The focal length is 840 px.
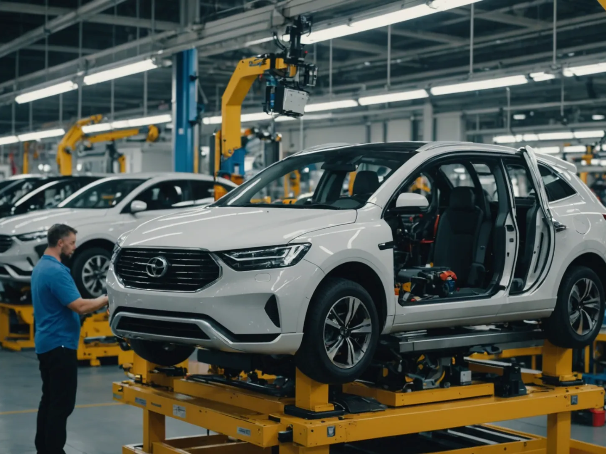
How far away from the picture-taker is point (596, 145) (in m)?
18.6

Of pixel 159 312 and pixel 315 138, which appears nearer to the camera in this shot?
pixel 159 312

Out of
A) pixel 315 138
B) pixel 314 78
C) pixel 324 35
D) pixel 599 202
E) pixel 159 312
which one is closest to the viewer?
pixel 159 312

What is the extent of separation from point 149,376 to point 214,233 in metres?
1.50

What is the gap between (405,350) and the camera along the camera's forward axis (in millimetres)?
4572

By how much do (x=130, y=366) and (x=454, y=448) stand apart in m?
2.22

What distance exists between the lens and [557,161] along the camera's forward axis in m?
5.72

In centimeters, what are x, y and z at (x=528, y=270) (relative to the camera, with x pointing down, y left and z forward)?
(27, -139, 516)

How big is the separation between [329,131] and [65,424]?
2427 cm

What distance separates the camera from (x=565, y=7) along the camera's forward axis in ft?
49.6

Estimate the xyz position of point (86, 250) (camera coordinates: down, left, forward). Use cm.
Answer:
(27, 249, 976)

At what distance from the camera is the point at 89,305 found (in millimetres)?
5264

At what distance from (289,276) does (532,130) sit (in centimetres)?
2059

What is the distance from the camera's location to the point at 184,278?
4.22 m

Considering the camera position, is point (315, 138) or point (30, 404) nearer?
point (30, 404)

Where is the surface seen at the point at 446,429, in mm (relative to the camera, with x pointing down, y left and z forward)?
(1393, -986, 5739)

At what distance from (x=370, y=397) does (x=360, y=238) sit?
3.06 ft

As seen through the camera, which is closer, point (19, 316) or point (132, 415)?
point (132, 415)

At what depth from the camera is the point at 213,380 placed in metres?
5.07

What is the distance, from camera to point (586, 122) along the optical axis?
78.2 ft

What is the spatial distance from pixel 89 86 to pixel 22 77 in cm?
351

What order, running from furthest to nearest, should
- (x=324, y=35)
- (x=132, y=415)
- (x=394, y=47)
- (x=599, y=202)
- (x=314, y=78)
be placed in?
(x=394, y=47)
(x=324, y=35)
(x=314, y=78)
(x=132, y=415)
(x=599, y=202)

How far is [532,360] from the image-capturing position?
27.7 feet
